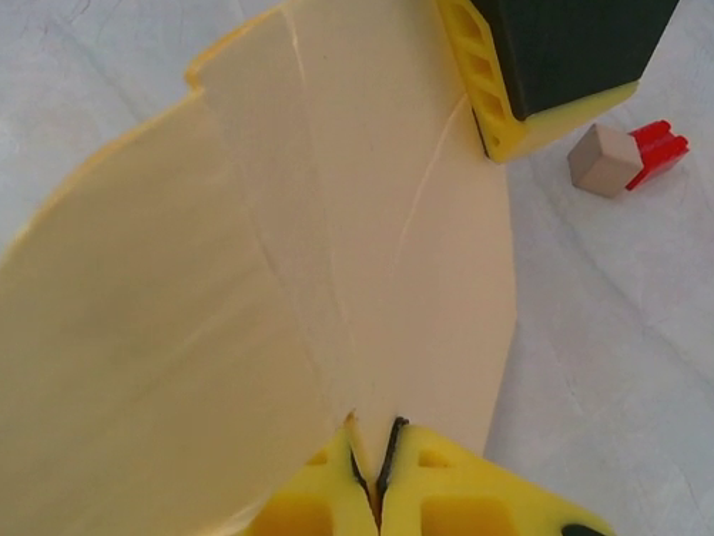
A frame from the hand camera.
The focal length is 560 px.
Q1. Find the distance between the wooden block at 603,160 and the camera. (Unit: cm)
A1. The wooden block at 603,160 sits about 33.5 cm away.

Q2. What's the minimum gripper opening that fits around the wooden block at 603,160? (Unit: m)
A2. Around 0.040 m across.

